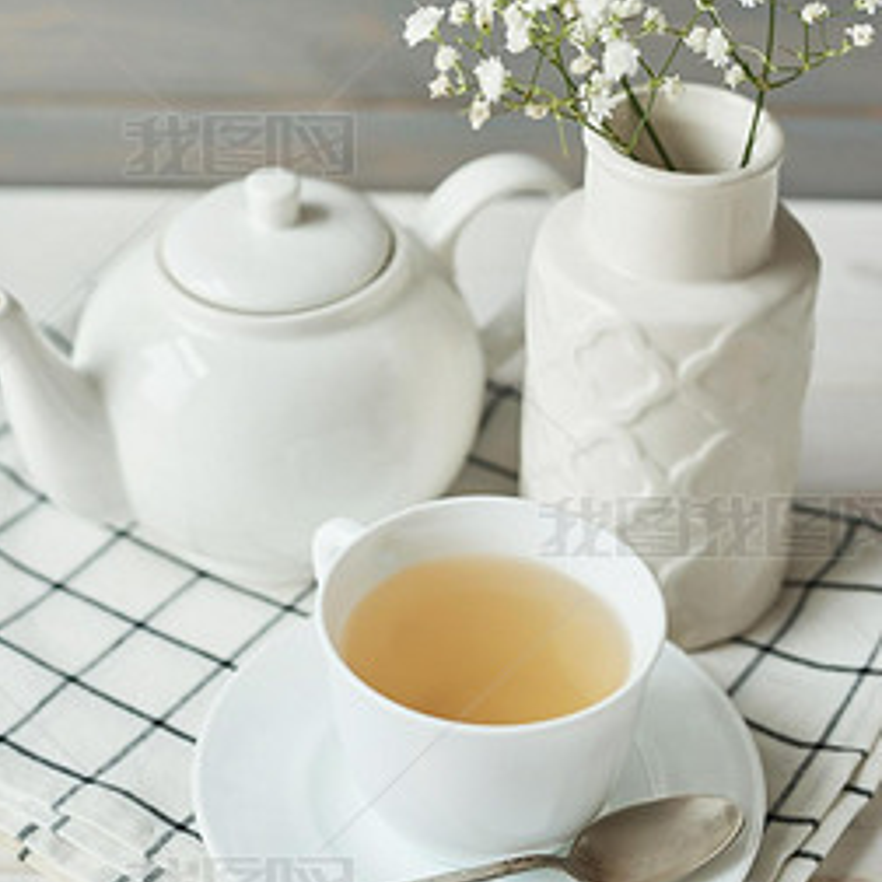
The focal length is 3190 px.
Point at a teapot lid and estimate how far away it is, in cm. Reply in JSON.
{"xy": [278, 243], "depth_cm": 102.6}
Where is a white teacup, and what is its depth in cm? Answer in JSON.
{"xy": [484, 757], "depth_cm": 89.3}
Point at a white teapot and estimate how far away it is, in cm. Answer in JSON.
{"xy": [264, 365], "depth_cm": 101.2}
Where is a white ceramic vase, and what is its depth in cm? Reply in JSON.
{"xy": [677, 362], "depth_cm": 98.0}
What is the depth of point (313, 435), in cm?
101.7
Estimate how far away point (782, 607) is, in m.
1.042
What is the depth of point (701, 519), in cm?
100.7
